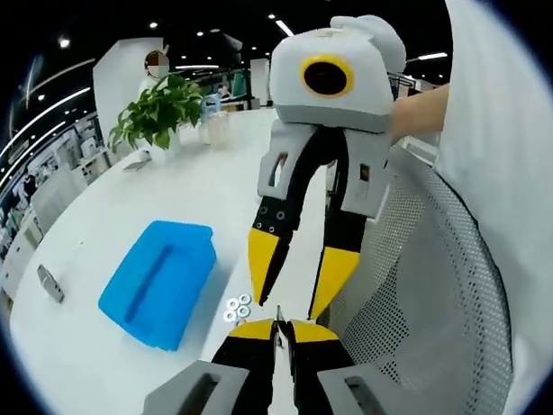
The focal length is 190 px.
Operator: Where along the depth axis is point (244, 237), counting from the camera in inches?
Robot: About 11.7 inches
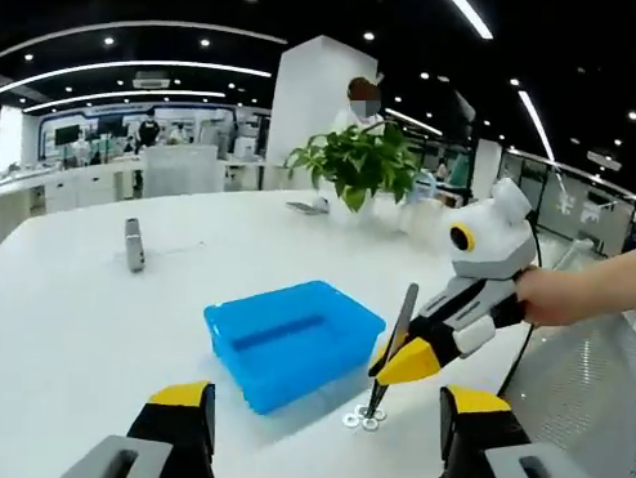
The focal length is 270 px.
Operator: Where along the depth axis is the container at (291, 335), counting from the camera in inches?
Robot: About 12.5 inches
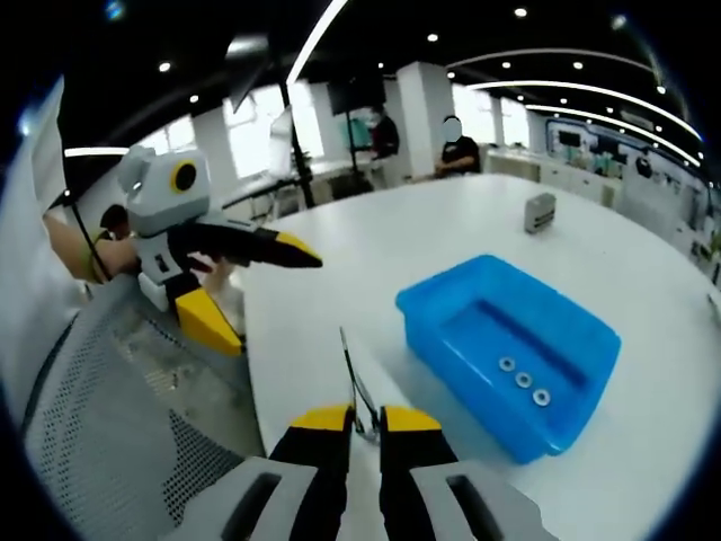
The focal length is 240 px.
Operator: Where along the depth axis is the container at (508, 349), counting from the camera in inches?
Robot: About 7.2 inches
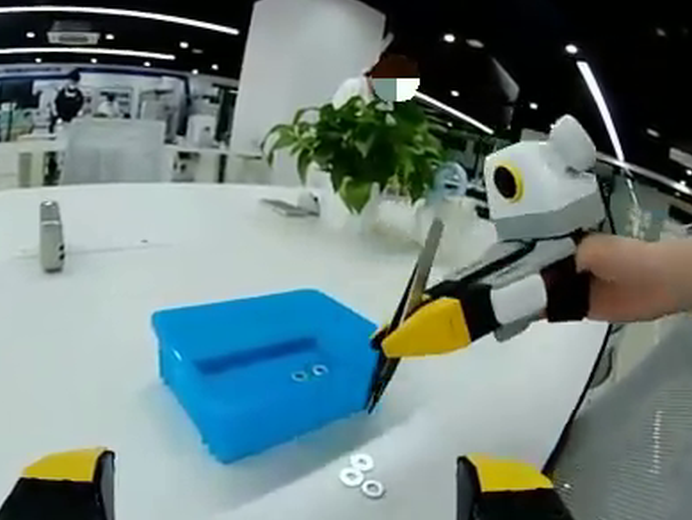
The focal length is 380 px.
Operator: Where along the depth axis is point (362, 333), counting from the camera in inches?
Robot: About 12.7 inches
